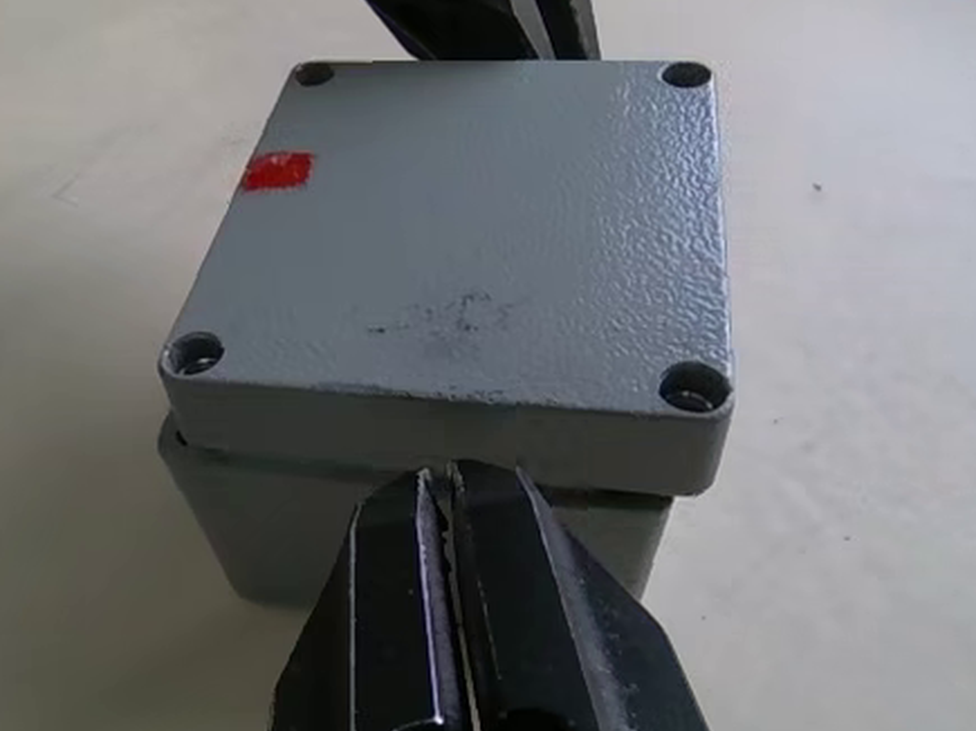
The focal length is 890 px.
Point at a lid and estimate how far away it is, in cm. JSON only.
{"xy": [463, 276], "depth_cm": 10.8}
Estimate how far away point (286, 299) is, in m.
0.113
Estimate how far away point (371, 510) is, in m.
0.097
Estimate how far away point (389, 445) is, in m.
0.110
